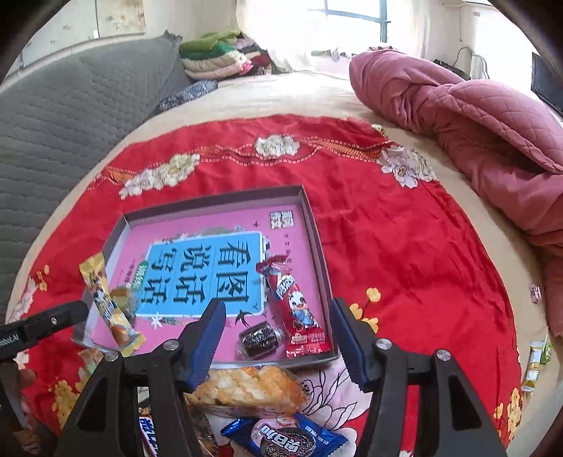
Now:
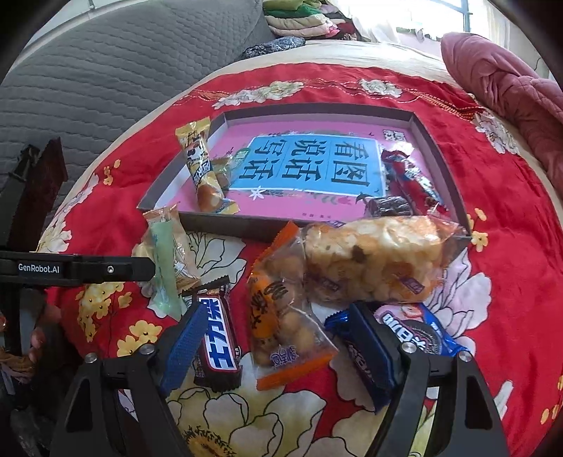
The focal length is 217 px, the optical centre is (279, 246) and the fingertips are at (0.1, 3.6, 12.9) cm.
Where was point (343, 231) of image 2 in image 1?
[209, 384]
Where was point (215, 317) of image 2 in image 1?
[151, 431]
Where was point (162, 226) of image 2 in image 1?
[93, 368]
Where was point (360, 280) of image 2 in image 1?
[234, 409]
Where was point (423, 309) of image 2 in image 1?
[297, 416]
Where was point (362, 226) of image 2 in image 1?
[222, 379]
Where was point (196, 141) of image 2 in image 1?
[97, 284]
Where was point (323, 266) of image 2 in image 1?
[203, 406]
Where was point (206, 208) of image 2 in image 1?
[121, 343]
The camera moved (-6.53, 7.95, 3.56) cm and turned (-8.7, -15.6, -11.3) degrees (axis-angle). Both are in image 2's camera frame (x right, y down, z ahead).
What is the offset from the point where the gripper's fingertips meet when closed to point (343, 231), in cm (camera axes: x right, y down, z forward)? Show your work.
In image 1: (209, 384)
Lens distortion: too large to triangulate
Estimated depth ≈ 11.6 cm
Right of the camera ≈ 3.6 cm
Down from the camera ≈ -0.8 cm
Offset = (right, down, depth) - fingertips = (3.6, -0.8, 11.6) - (0.1, 3.6, 12.9) = (3.5, -4.4, -1.3) cm
If I closed now, would that point be between the fingertips? no
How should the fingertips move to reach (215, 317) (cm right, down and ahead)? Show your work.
In image 1: (151, 431)
Lens distortion: too large to triangulate
Estimated depth ≈ 13.5 cm
Right of the camera ≈ -4.2 cm
Down from the camera ≈ 4.8 cm
Offset = (right, down, depth) - fingertips = (-4.2, 4.8, 13.5) - (0.1, 3.6, 12.9) = (-4.3, 1.2, 0.6) cm
If I closed now, would that point be between the fingertips? maybe
